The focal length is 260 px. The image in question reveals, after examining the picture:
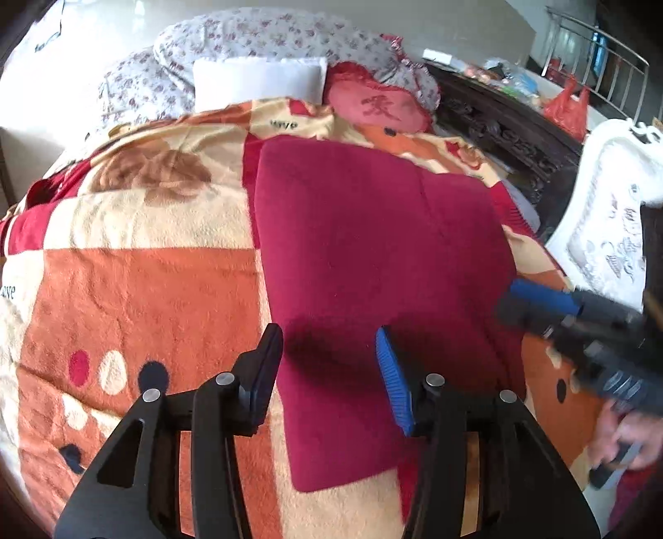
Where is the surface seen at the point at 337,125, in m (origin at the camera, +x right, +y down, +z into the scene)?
(0.020, -0.282, 0.439)

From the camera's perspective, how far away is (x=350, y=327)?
0.429ft

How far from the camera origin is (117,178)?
0.23 m

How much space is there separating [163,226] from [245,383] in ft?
0.61

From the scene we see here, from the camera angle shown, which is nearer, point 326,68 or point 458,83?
point 326,68

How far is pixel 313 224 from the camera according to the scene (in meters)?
0.16

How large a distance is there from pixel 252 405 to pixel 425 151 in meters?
0.56

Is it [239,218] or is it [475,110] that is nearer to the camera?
[239,218]

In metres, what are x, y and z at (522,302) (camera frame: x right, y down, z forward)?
(0.111, 0.018, 0.114)

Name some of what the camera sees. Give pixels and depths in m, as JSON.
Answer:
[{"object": "maroon garment", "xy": [373, 257], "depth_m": 0.155}, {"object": "blanket", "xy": [137, 290], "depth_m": 0.171}]

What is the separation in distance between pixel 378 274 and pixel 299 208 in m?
0.07

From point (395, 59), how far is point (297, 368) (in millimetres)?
1103

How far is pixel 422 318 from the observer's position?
5.63 inches

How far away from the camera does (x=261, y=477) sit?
0.384 ft

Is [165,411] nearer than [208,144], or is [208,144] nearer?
[165,411]

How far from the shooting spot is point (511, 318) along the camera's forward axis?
12.0cm

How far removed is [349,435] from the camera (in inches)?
4.16

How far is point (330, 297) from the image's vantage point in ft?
0.45
